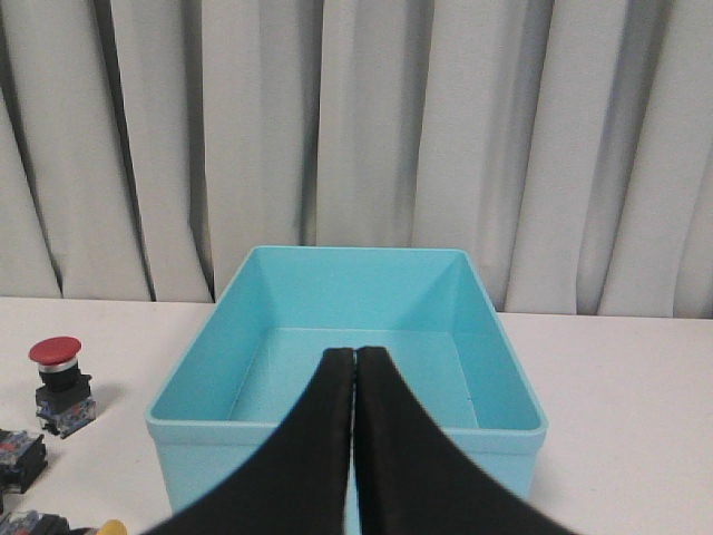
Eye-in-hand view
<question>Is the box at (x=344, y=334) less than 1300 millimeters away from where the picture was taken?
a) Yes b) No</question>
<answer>a</answer>
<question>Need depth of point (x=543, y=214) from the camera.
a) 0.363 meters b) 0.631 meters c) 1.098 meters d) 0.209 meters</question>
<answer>b</answer>
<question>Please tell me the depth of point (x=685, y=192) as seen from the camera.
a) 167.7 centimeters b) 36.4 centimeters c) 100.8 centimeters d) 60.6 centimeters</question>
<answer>d</answer>
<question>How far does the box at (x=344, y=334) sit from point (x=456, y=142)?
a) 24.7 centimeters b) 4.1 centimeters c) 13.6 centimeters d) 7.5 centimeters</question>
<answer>a</answer>
